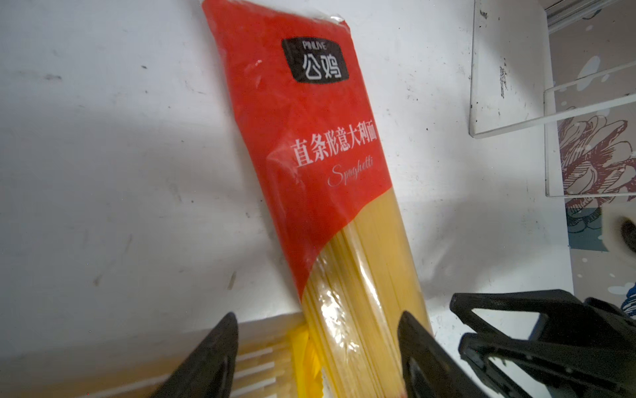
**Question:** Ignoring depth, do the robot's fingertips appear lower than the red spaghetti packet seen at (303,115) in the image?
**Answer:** yes

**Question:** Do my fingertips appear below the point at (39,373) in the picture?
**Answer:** no

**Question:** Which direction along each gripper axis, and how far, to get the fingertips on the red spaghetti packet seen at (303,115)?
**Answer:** 0.5 centimeters left, 7.1 centimeters up, 5.0 centimeters forward

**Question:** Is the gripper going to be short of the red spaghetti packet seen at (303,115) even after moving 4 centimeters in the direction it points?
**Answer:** yes

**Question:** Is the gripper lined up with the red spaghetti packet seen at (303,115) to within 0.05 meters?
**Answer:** no

